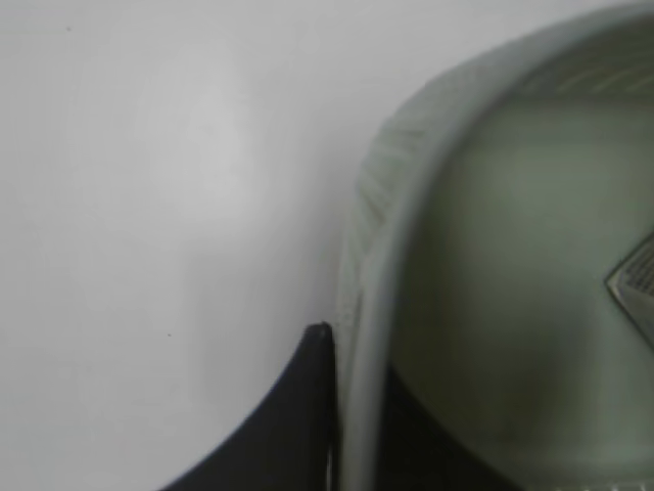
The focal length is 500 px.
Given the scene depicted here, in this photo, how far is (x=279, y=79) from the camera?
219mm

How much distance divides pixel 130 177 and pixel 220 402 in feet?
0.38

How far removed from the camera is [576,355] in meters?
0.19

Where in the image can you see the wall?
[368, 308]

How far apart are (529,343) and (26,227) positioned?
21.3 centimetres

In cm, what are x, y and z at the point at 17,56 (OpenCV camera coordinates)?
(-12.5, -7.0, 20.5)

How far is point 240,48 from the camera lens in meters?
0.21

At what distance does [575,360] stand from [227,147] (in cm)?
16.6

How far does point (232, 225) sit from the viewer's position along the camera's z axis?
23.0 cm

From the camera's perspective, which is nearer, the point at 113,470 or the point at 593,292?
the point at 593,292

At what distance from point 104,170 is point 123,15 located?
64 millimetres

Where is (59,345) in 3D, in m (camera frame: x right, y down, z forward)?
(-0.121, 0.053, 0.230)

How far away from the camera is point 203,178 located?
0.737 ft

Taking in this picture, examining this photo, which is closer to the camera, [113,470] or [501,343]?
[501,343]

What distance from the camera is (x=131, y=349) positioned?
0.23m

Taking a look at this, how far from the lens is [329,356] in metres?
0.10

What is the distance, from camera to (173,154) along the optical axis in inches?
8.71
